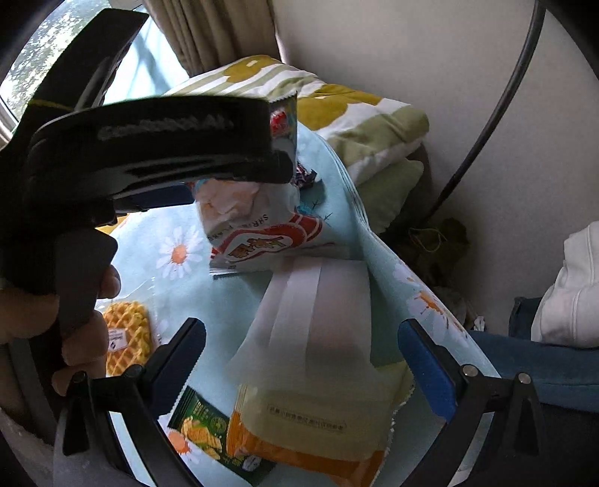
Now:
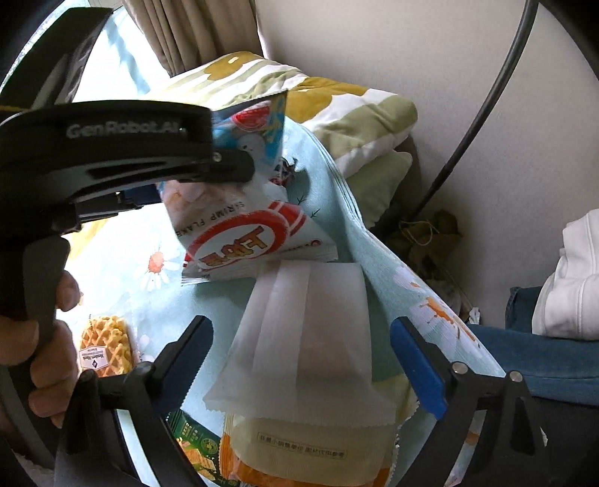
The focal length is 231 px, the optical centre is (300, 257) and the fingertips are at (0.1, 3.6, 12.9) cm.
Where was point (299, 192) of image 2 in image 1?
[314, 196]
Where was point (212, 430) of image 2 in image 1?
[221, 410]
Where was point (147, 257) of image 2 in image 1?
[171, 249]
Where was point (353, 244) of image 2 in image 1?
[360, 245]
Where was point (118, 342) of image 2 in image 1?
[138, 325]
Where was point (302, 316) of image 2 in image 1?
[312, 304]
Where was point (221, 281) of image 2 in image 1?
[244, 272]
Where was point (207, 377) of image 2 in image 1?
[223, 358]
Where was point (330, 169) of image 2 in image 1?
[341, 176]
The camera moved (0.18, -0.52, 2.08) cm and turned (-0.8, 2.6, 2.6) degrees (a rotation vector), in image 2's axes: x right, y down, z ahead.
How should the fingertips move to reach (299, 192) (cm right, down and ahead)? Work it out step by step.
In image 1: (314, 196)
Lens distortion: small
Without the rotation = (314, 196) rotated by (0.8, -2.6, -2.6) degrees = (301, 192)
Shift in x = 301 - 299 = 2 px, too small to triangulate
Depth by eye ≈ 18.8 cm
Right of the camera = (x - centre x) · depth / focal length = (299 - 300) · 18.8 / 231 = -0.1 cm
Down from the camera = (y - centre y) · depth / focal length = (192 - 257) · 18.8 / 231 = -5.3 cm
Offset = (right, down, depth) - fingertips = (-0.1, -5.3, 18.8) - (0.1, 3.6, 12.9) = (-0.2, -8.9, 5.9) cm
Between the fingers? no
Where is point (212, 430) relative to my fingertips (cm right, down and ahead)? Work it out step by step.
In image 1: (221, 410)
Lens distortion: too large to triangulate
Depth by eye ≈ 12.8 cm
Right of the camera ≈ -6.7 cm
Down from the camera ≈ 13.1 cm
Offset = (right, down, depth) - fingertips = (-6.7, 13.1, 12.8) - (0.1, 3.6, 12.9) = (-6.8, 9.5, -0.1) cm
Between the fingers? no
